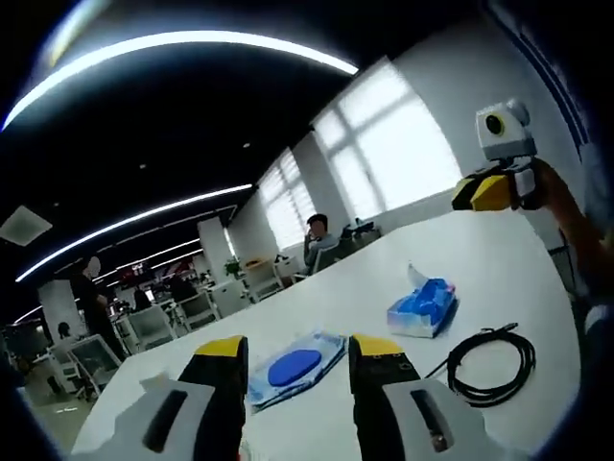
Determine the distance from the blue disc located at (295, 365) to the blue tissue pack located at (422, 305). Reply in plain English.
The blue disc located at (295, 365) and the blue tissue pack located at (422, 305) are 25.1 centimetres apart.
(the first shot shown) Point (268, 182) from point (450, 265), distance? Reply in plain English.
In the real scene, point (268, 182) and point (450, 265) are separated by 472.8 centimetres, point to point.
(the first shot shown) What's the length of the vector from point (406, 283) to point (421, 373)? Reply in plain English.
The vector from point (406, 283) to point (421, 373) has a length of 36.5 centimetres.
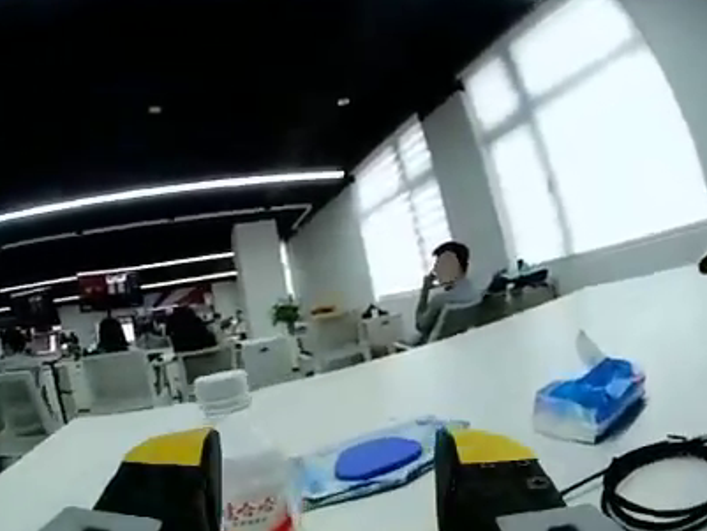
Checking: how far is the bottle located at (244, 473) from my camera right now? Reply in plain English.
From the viewpoint of this photo, the bottle located at (244, 473) is 18.6 centimetres away.
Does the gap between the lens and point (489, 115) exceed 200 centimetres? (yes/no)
Yes.
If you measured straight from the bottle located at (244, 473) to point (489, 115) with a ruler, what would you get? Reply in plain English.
The bottle located at (244, 473) and point (489, 115) are 345.0 centimetres apart.
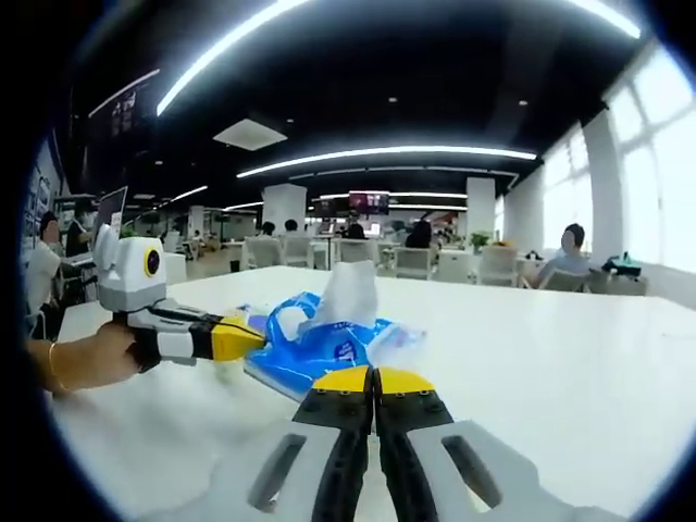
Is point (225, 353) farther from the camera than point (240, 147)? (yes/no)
No.
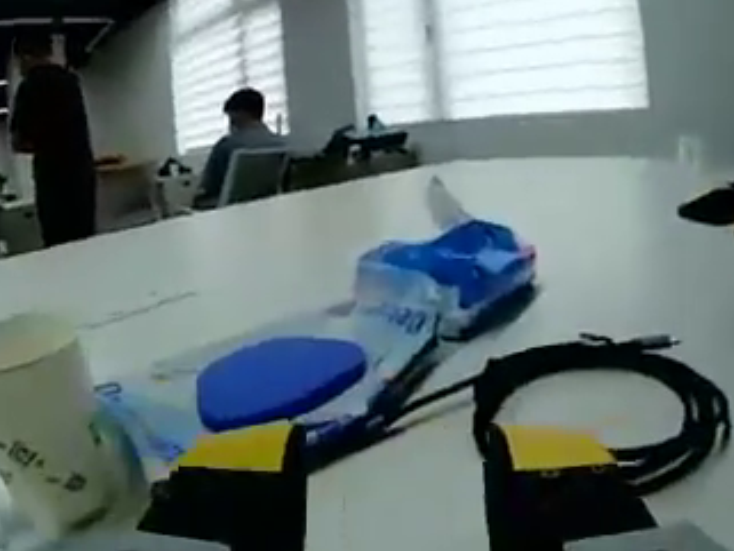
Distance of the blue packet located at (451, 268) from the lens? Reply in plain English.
The camera is separated from the blue packet located at (451, 268) by 35.3 centimetres.
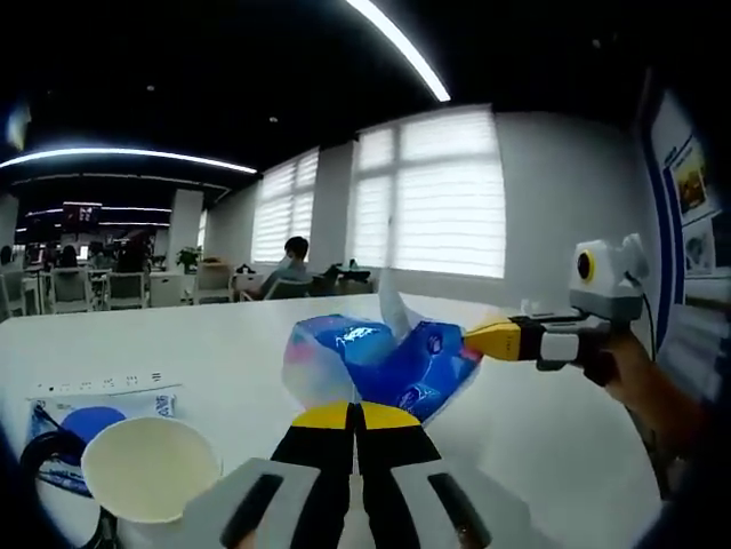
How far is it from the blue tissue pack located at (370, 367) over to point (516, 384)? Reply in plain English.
The real-world distance between the blue tissue pack located at (370, 367) and point (516, 384) is approximately 32.7 centimetres.
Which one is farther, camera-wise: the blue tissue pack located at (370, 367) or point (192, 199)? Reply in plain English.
Comparing how far the blue tissue pack located at (370, 367) and point (192, 199) are from the camera, the farther is point (192, 199).
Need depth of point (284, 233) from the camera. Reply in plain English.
In camera coordinates, point (284, 233) has a depth of 368.1 centimetres.
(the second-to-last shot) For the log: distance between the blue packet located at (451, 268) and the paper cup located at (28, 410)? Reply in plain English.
A string stretched from the blue packet located at (451, 268) to the paper cup located at (28, 410) would measure 28.7 centimetres.
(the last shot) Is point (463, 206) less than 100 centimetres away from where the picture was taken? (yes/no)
No.
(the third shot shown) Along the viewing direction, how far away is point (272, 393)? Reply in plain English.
From where the picture was taken, point (272, 393) is about 22.7 centimetres away.
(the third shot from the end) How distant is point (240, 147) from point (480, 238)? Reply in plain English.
In the real scene, point (480, 238) and point (240, 147) are separated by 466.5 centimetres, point to point.
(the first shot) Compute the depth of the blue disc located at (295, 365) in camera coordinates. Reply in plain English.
The camera is separated from the blue disc located at (295, 365) by 33.0 centimetres.
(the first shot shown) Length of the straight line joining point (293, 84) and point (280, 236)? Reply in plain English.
The real-world distance between point (293, 84) and point (280, 236) is approximately 345.3 centimetres.
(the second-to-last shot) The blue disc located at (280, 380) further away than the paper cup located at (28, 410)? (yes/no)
Yes.
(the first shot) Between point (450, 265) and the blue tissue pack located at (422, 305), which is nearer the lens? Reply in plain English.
Of the blue tissue pack located at (422, 305) and point (450, 265), nearest the camera position is the blue tissue pack located at (422, 305).
